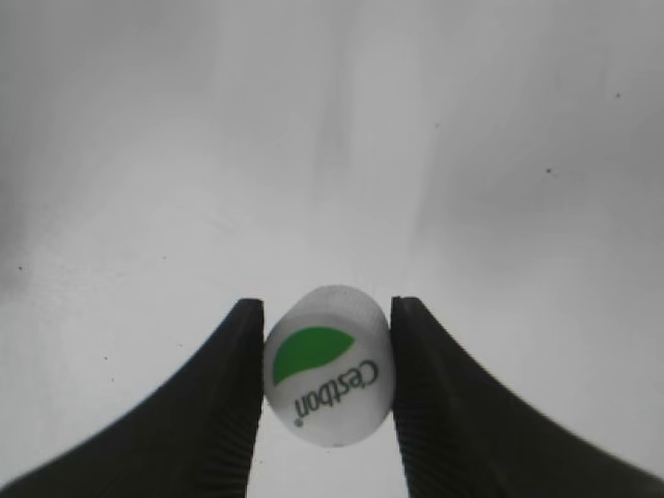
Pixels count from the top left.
I need to know which of point 398,419 and point 430,39 is farther from the camera.
Point 430,39.

Need depth of point 263,86 from the camera.
162 millimeters.

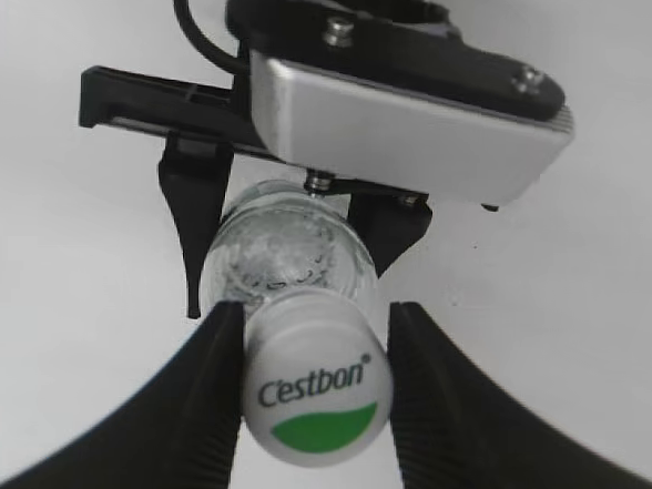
I need to know which of point 510,486 and point 92,406 is farther from the camera.
Point 92,406.

Need depth of point 179,370 from the camera.
90 millimeters.

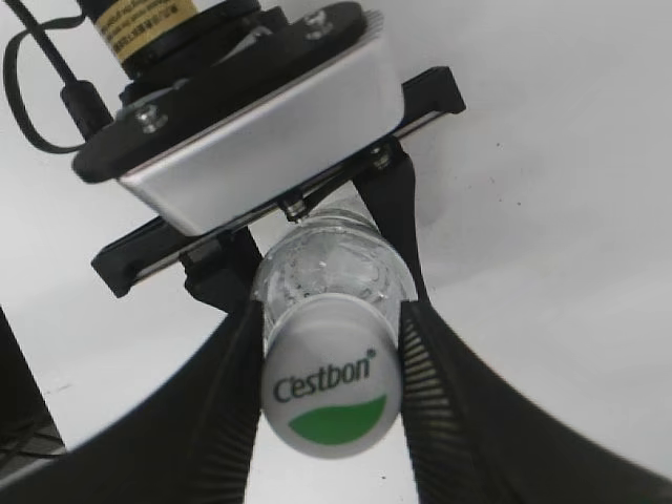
I need to know which of point 33,248 and point 277,329 is farther from the camera.
Point 33,248.

Need depth of point 188,114 from the camera.
134 millimeters.

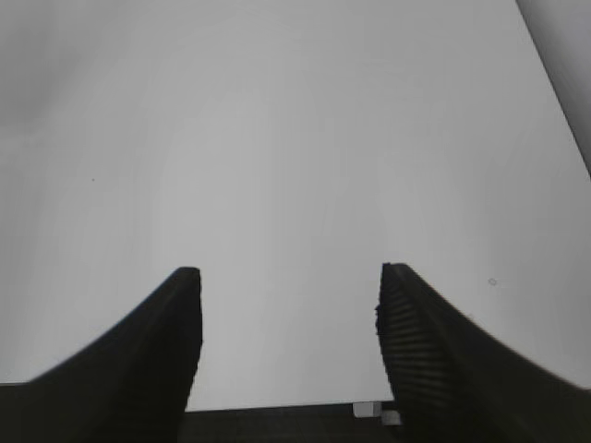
I need to know which of point 472,187 and point 271,385 is farther from the camera.
Point 472,187.

Need depth of point 123,395 from the camera.
68 millimeters.

